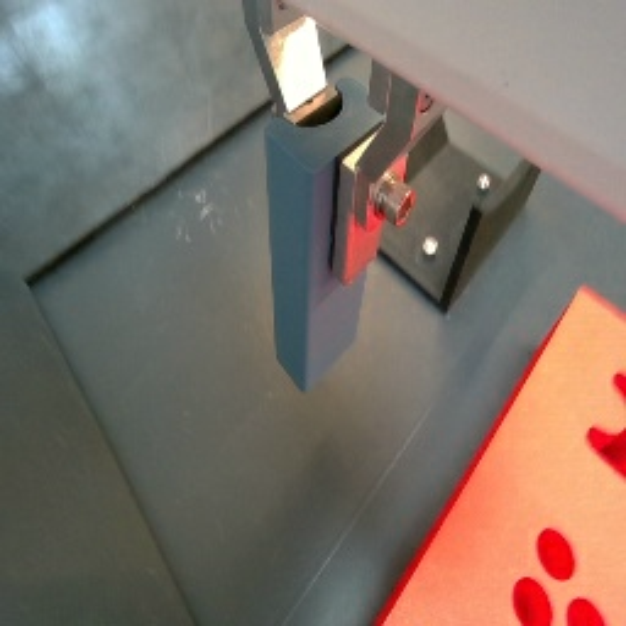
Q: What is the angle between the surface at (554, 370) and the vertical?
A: 89 deg
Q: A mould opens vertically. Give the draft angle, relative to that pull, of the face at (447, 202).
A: 90 deg
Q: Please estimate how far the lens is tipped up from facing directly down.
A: 35 deg
